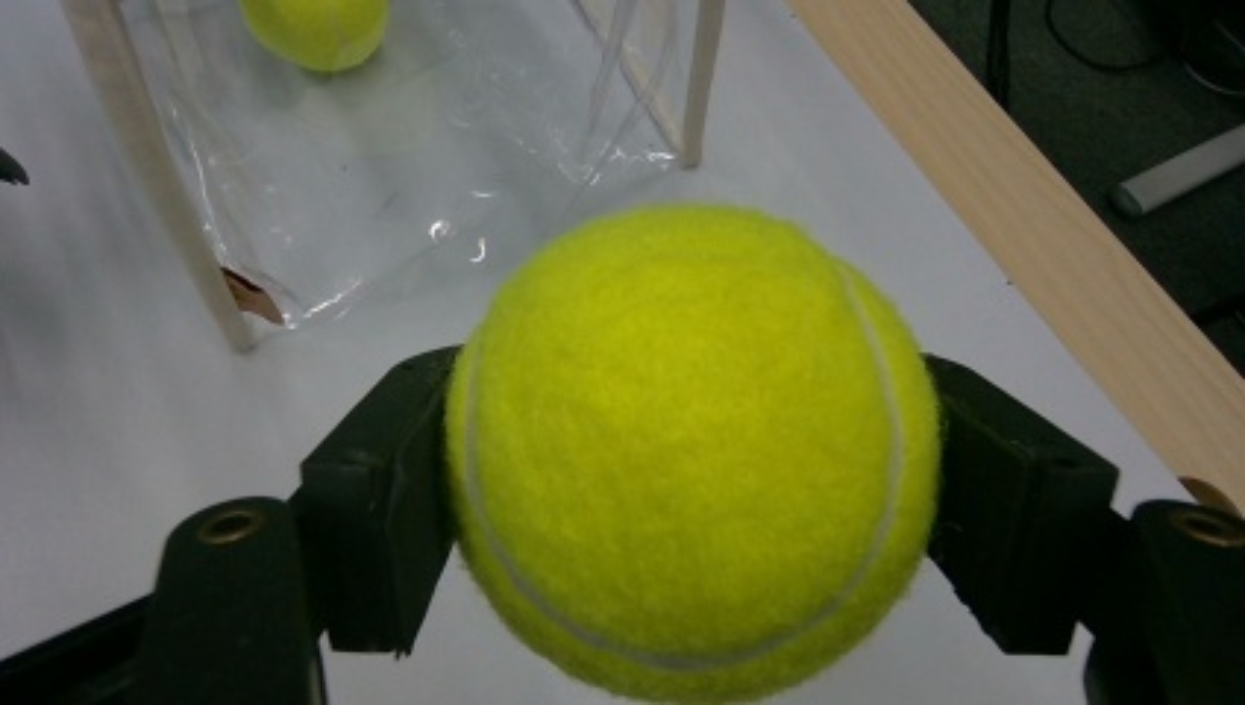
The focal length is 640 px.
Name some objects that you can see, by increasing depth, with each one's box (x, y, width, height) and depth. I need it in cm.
- wooden frame: [790, 0, 455, 508]; 33.1 cm
- clear plastic bag: [120, 0, 567, 332]; 33.3 cm

